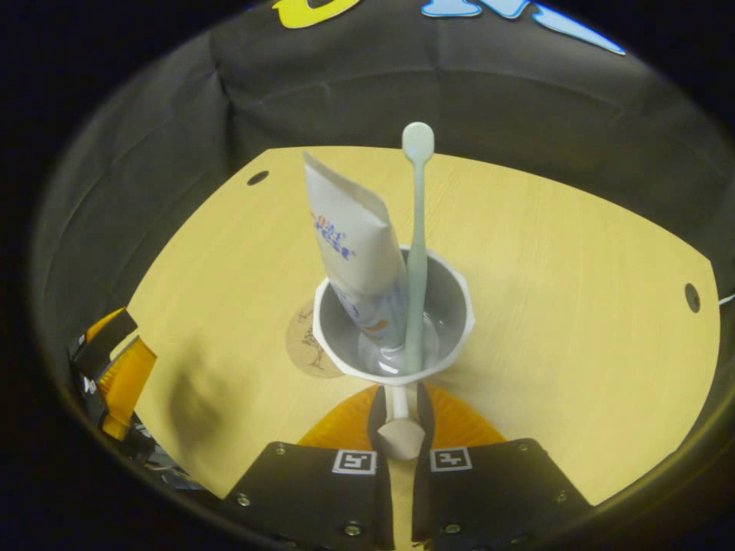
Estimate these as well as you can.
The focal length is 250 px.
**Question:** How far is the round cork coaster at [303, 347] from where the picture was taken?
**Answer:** about 22.9 cm

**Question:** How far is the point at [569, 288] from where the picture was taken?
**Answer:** about 19.3 cm

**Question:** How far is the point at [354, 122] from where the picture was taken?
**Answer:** about 47.2 cm

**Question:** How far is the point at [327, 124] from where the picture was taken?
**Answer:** about 51.4 cm

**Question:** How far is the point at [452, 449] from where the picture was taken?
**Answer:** about 6.3 cm

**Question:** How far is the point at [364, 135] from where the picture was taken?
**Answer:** about 49.2 cm

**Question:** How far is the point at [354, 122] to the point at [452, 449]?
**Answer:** about 63.0 cm

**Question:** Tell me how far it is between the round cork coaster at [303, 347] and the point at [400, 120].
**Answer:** about 49.4 cm

